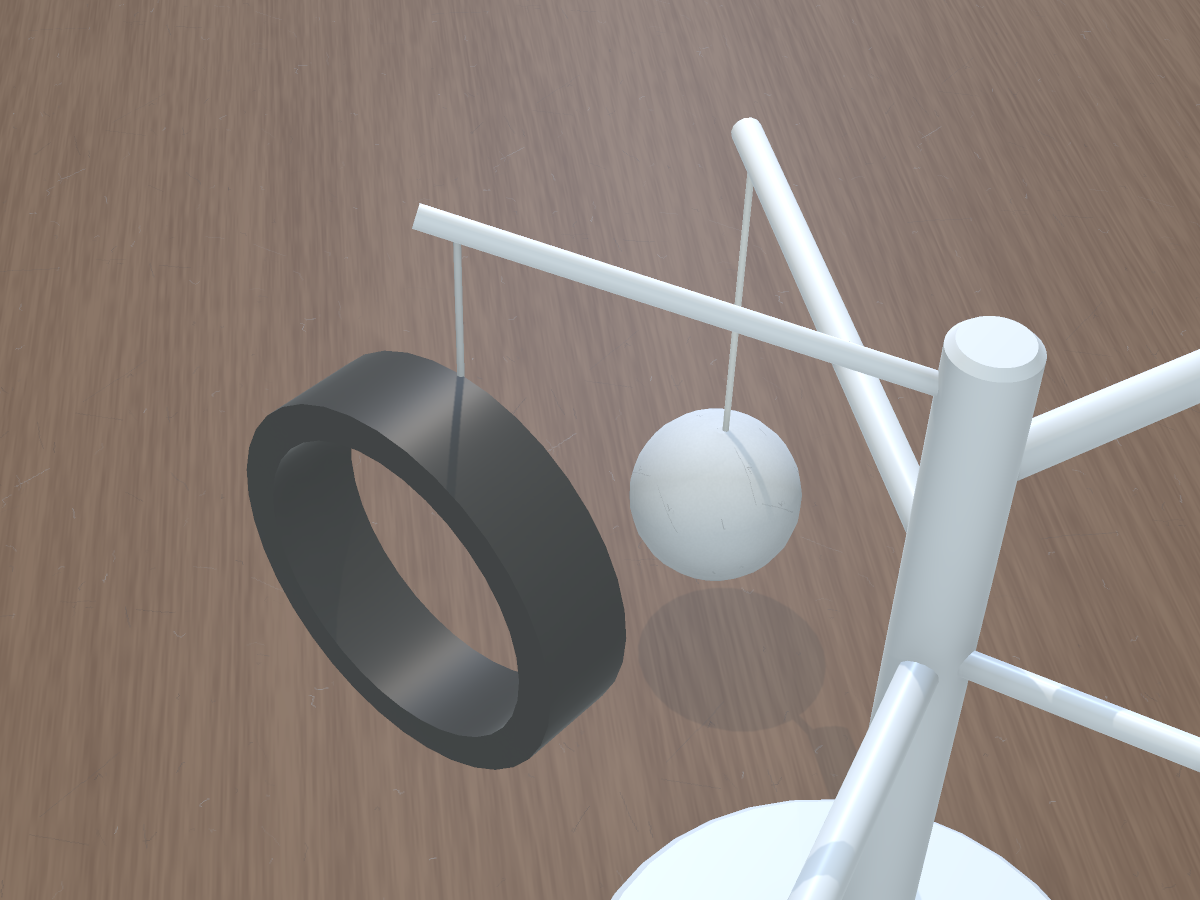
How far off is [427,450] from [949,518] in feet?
0.36

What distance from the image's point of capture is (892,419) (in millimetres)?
448

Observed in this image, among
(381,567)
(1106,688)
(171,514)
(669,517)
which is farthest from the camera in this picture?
(171,514)

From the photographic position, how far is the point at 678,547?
0.61 m

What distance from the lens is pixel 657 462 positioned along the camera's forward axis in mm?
609

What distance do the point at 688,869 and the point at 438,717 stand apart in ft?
0.56

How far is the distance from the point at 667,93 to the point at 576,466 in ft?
0.89

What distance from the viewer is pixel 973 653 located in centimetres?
42.6

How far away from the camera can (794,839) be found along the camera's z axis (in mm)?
587

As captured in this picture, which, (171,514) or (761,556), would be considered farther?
(171,514)

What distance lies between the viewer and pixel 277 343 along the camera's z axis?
2.553ft

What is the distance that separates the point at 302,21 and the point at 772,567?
0.44m

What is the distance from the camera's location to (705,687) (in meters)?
0.65

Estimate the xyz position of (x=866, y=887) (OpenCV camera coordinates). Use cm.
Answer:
(6.8, 11.2, 48.4)

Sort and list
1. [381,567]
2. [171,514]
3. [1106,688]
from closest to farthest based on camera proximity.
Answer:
[381,567] < [1106,688] < [171,514]

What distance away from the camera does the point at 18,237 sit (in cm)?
82.6

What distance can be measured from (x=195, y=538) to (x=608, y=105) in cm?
33.6

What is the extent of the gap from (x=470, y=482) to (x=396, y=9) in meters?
0.65

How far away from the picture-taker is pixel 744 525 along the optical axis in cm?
60.1

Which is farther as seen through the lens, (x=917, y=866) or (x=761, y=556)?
(x=761, y=556)

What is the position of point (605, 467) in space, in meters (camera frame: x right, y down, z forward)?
(0.002, 0.007, 0.729)

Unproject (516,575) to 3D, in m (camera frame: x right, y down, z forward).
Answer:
(-0.017, 0.025, 0.377)

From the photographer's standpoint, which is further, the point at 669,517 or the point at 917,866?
the point at 669,517
